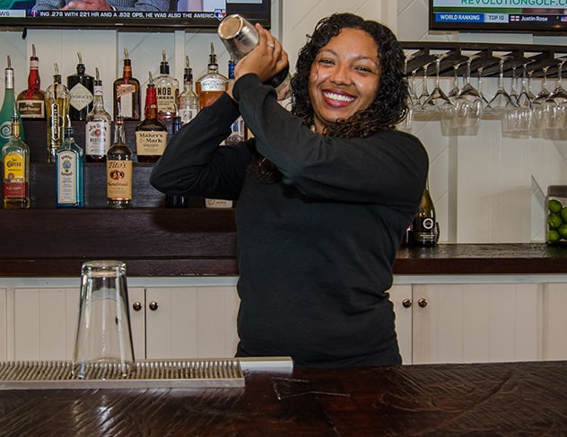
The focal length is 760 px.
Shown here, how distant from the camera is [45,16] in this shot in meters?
2.82

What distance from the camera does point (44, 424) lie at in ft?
2.90

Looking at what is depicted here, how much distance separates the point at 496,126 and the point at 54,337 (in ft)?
6.18

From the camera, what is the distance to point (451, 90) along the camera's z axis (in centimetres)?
282

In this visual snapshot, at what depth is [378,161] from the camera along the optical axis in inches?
54.4

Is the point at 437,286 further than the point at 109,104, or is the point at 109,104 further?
the point at 109,104

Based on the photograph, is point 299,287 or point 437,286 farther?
point 437,286

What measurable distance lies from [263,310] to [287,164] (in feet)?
0.98

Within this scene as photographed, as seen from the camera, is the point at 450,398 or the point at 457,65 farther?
the point at 457,65

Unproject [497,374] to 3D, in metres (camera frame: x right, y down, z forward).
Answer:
(0.32, 0.23, 1.15)

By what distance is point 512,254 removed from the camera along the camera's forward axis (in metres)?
2.63

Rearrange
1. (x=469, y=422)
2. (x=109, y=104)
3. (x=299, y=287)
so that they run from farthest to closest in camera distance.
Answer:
(x=109, y=104), (x=299, y=287), (x=469, y=422)

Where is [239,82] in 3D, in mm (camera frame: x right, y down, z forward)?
(-80, -252, 1407)

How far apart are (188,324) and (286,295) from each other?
108 centimetres

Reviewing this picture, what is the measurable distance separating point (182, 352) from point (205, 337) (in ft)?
0.28

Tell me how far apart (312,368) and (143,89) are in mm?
2089

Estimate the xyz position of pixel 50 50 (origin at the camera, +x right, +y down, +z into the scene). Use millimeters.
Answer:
(-909, -655, 2963)

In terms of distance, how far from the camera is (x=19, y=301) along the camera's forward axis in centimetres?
241

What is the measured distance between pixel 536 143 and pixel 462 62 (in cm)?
68

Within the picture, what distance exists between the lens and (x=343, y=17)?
1611mm

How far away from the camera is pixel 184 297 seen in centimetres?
245

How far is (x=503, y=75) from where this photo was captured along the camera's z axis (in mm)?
3083

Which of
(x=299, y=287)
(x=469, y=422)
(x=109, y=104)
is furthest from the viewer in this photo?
(x=109, y=104)
